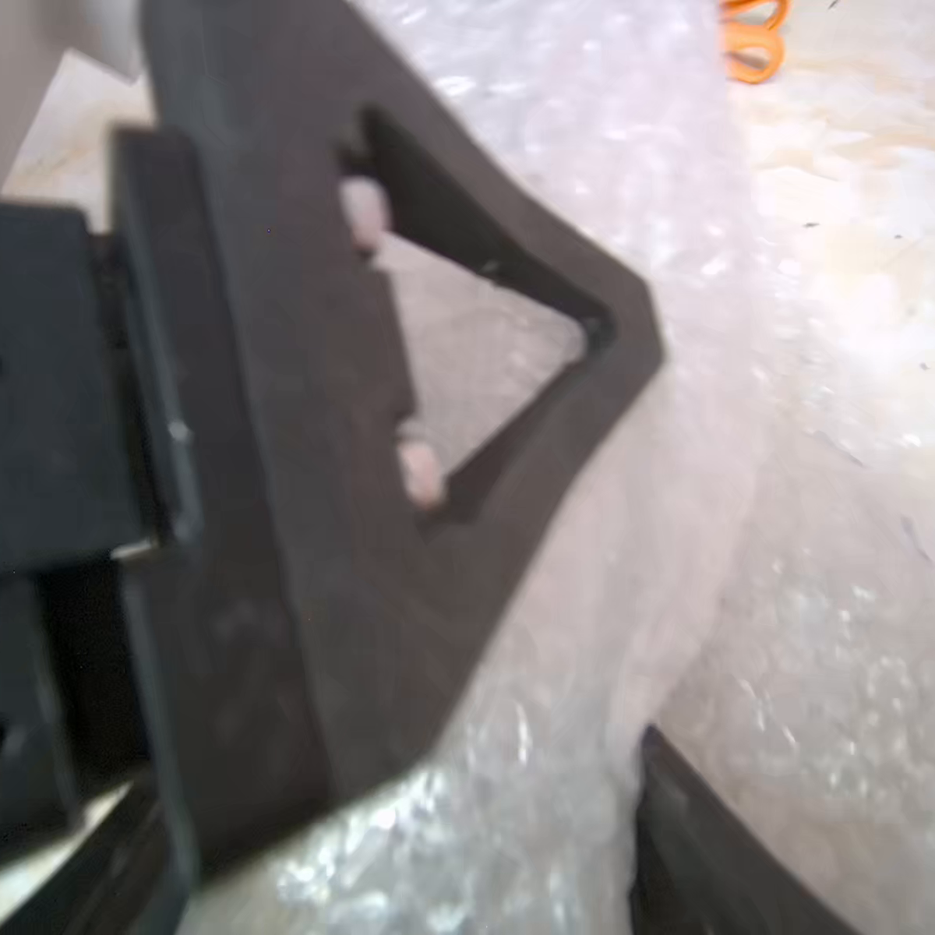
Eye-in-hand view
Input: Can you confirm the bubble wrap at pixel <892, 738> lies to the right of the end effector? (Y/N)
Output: Y
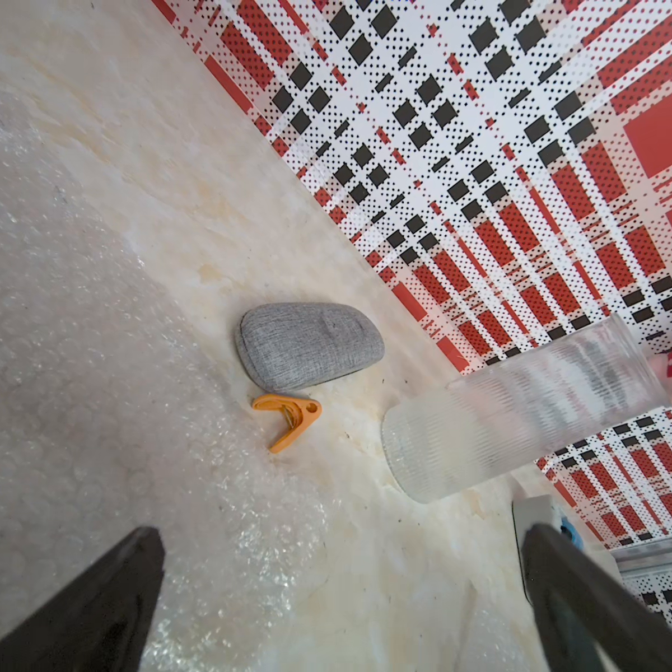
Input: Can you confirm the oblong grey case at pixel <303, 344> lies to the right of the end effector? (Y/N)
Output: N
